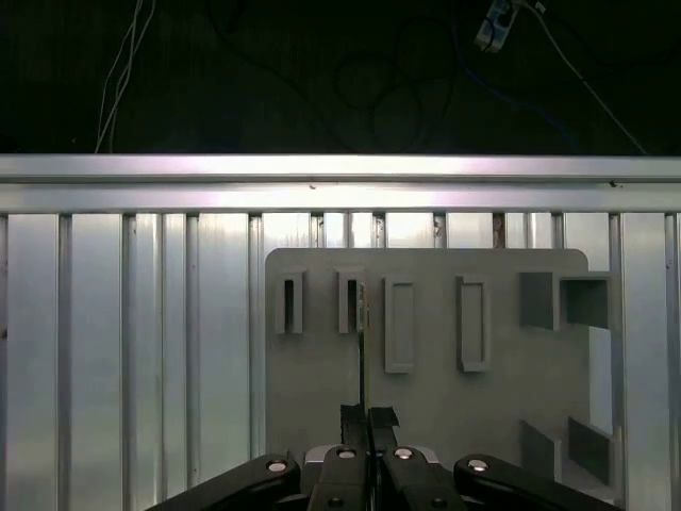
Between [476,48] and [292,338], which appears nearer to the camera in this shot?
[292,338]

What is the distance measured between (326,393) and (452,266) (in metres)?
0.112

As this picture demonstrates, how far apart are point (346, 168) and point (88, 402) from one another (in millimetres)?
220

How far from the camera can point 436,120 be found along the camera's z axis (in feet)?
3.637

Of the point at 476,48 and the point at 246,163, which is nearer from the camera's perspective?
the point at 246,163

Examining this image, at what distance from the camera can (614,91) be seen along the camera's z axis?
1.138 metres

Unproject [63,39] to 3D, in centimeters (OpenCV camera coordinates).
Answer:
(-71.4, -57.5, 108.0)

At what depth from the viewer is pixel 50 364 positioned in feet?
0.858

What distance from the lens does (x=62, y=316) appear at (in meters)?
0.264

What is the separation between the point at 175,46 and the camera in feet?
3.564

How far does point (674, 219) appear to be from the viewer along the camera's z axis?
0.286m

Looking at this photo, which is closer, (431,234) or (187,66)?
(431,234)

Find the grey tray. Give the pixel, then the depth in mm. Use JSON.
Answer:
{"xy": [426, 394], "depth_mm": 264}

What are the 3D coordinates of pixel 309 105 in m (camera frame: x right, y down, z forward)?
(-0.077, -0.405, 1.093)

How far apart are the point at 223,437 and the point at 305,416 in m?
0.055

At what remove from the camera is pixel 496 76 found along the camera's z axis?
3.679ft

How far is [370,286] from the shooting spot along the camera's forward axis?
0.863ft

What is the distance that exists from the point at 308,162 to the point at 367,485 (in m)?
0.209
